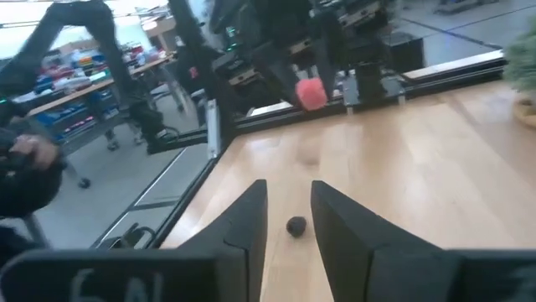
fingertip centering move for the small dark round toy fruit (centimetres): right by 2.6, down by 14.6
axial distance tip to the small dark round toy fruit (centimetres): 18.2
